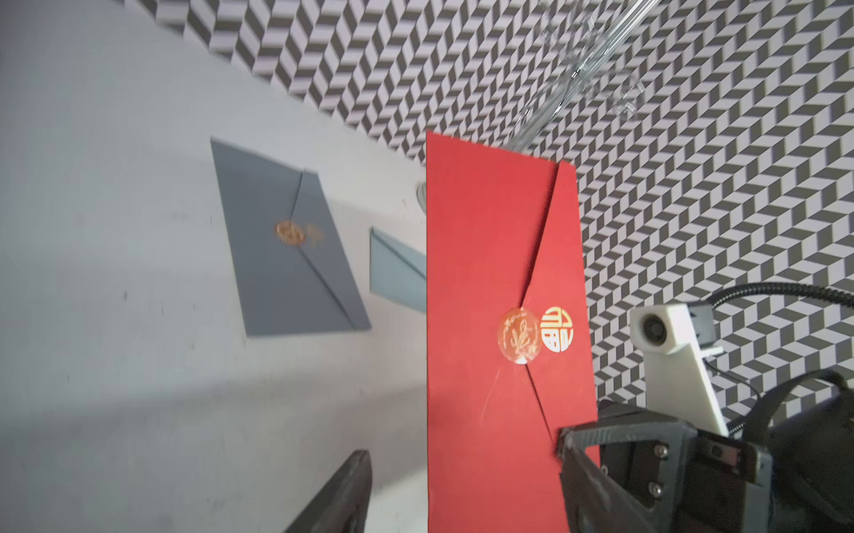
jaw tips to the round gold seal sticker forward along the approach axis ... 3.1 inches
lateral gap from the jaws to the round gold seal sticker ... right: 1.5 inches
